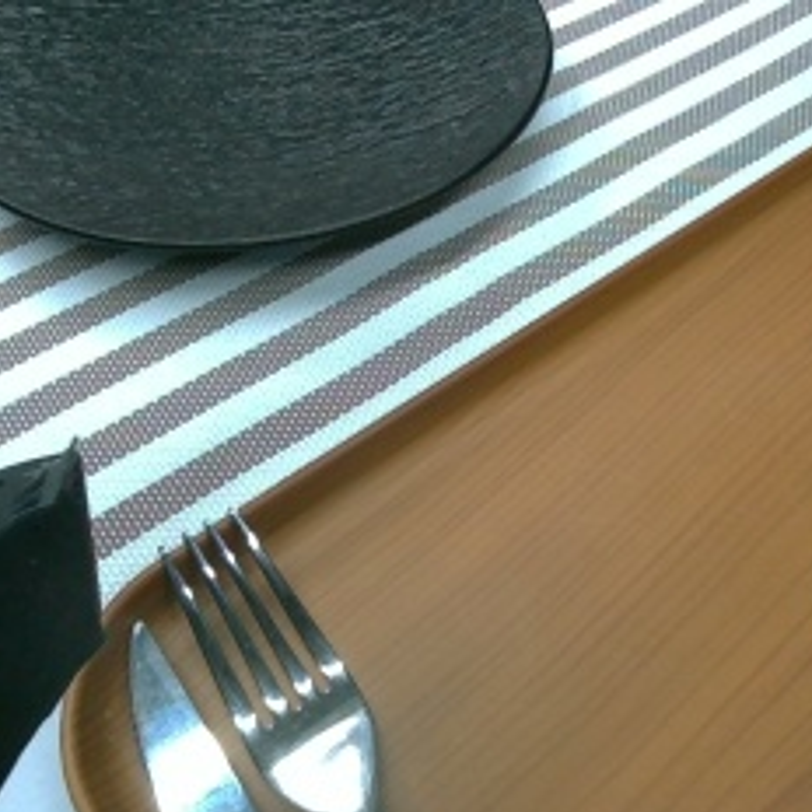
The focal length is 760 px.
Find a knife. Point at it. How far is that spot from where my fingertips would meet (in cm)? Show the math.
Where the fingertips would meet: at (467, 470), depth ≈ 11.4 cm
Knife: at (204, 803), depth ≈ 14.0 cm
Ahead = object depth - fingertip depth = 14.0 - 11.4 = 2.6 cm
Right of the fingertips ≈ -4.6 cm
Down from the fingertips ≈ 6.3 cm
Total distance = sqrt(ahead^2 + right^2 + down^2) = sqrt(2.6^2 + (-4.6)^2 + 6.3^2) = 8.2 cm
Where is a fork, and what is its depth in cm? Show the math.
Pixel: (313, 747)
Opposite edges: (231, 716), (339, 658)
Size in pixels = sqrt((339 - 231)^2 + (716 - 658)^2) = 123 px
True size ≈ 2.4 cm
Distance = focal length * true size / size in pixels = 760 * 2.4 / 123 = 14.8 cm
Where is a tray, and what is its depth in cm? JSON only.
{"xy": [554, 551], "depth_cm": 17.3}
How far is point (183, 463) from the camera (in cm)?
19.0
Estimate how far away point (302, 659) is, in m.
0.159
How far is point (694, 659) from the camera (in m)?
0.159
